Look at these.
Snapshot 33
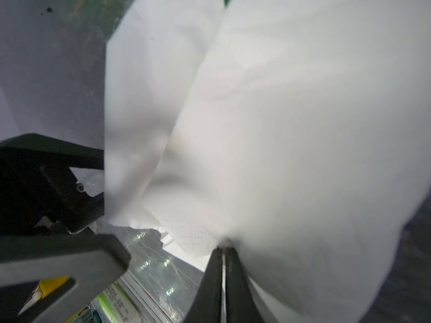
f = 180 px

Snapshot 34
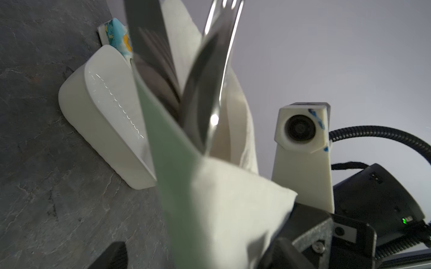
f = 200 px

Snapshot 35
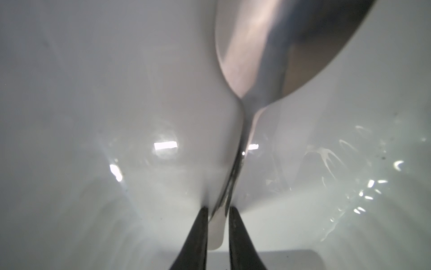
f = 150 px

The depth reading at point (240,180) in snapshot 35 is 80 millimeters.
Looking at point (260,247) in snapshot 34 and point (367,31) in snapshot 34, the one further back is point (367,31) in snapshot 34.
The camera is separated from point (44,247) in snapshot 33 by 65 millimeters.
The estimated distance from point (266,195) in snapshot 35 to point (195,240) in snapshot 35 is 45 millimeters.
